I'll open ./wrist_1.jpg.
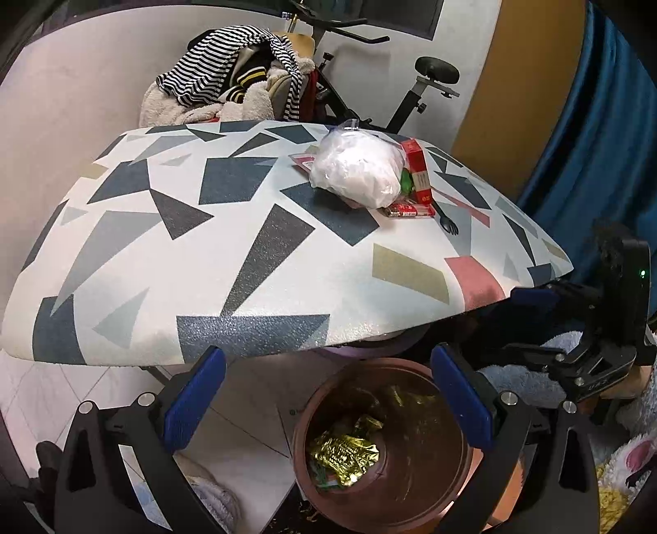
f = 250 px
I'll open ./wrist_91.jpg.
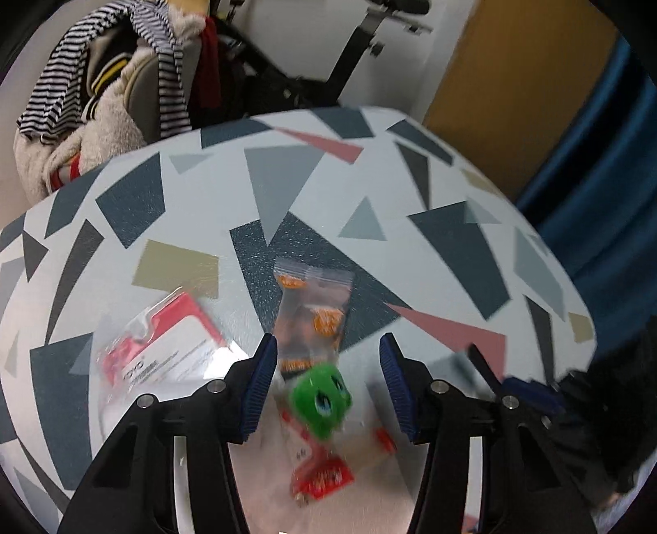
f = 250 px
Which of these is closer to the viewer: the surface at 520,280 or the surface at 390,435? The surface at 390,435.
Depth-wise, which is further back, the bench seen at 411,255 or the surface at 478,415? The bench seen at 411,255.
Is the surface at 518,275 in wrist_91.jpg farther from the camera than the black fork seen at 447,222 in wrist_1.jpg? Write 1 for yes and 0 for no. 0
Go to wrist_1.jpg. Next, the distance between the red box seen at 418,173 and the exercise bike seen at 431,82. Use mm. 903 mm.
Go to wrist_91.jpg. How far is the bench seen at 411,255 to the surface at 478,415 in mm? 188 mm.
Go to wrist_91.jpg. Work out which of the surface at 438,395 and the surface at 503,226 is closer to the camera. The surface at 438,395.
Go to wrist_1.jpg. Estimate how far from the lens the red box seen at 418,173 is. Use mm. 314 mm.
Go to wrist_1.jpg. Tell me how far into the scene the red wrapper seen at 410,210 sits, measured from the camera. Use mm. 317 mm.
